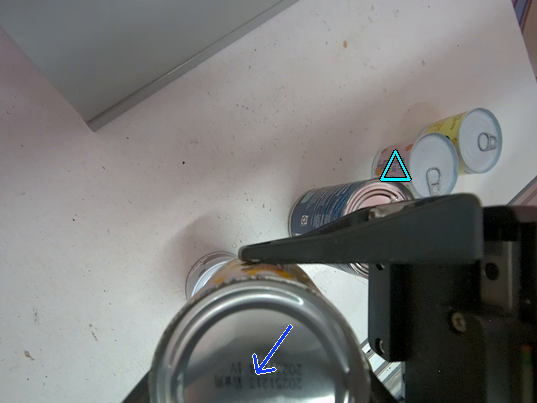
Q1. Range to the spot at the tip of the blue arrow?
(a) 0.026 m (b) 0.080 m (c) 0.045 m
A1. b

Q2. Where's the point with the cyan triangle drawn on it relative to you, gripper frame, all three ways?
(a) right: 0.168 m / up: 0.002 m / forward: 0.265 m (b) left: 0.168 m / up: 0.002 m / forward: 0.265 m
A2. a

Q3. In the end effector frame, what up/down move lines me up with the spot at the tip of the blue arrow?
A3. Up: 0.017 m

